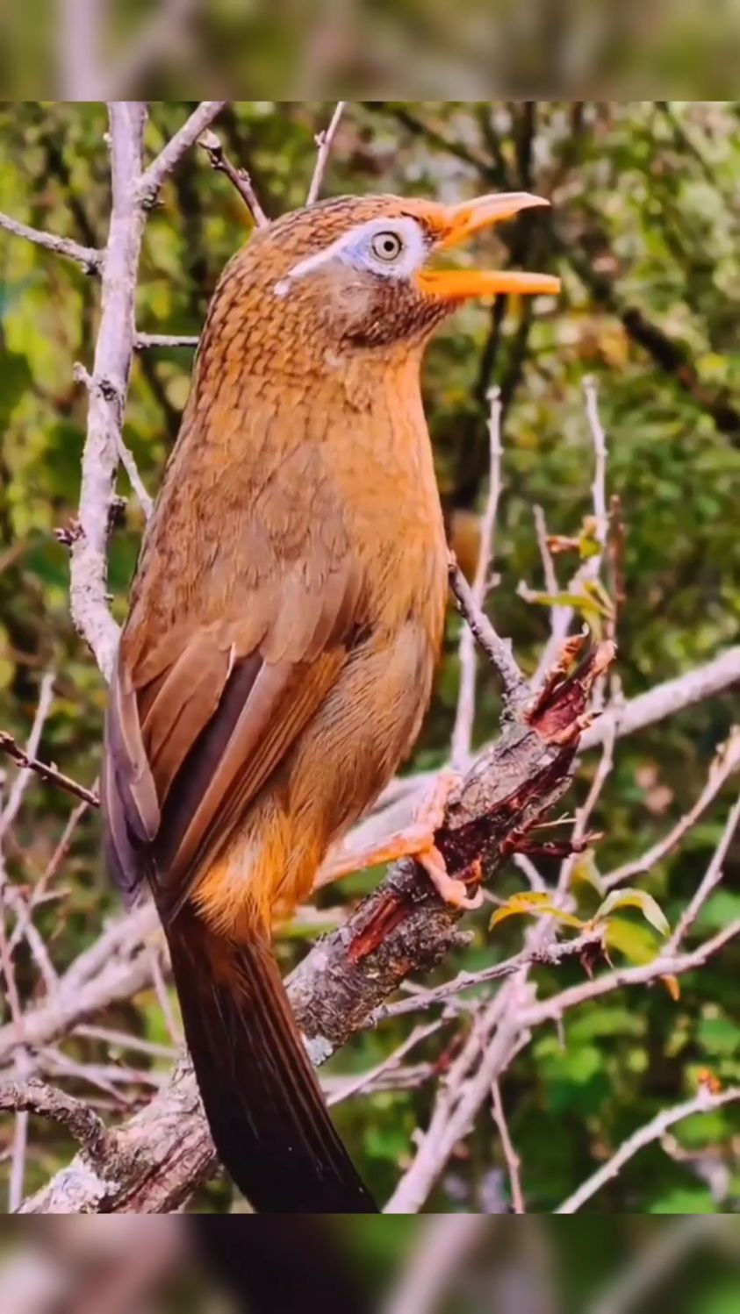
The camera's distance to the pale gray twig at (x=478, y=596) comes out to 55.2 centimetres.
The camera is separated from the brown bird at (x=285, y=641) by 48.1 centimetres.
Seen from the camera, the point at (x=205, y=714) lies at a depth of 48.0 centimetres.
The bare twig at (x=110, y=389) lies at roughly 55.2 centimetres from the camera.
Measured from the camera, the point at (x=615, y=100) is 55.5 centimetres away.
